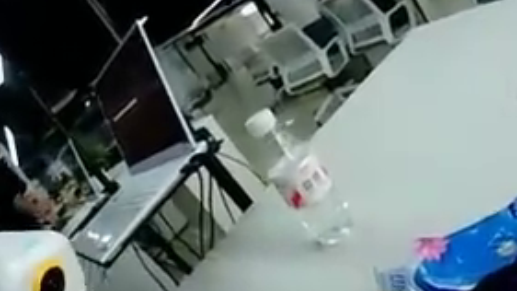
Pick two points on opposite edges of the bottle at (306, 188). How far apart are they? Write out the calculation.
Real size ~ 17.3 cm
Endpoints: (255, 115), (342, 239)
Apparent size = sqrt((342 - 255)**2 + (239 - 115)**2) = 151 px
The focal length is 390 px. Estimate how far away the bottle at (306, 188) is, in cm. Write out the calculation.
Distance from the camera = focal length * real size / apparent size = 390 * 17.3 / 151 = 44.7 cm
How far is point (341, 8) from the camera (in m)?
2.790
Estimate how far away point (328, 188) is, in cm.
43.0
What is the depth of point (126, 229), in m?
0.542
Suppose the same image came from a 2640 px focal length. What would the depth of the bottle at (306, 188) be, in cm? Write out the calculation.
Distance from the camera = focal length * real size / apparent size = 2640 * 17.3 / 151 = 302.5 cm
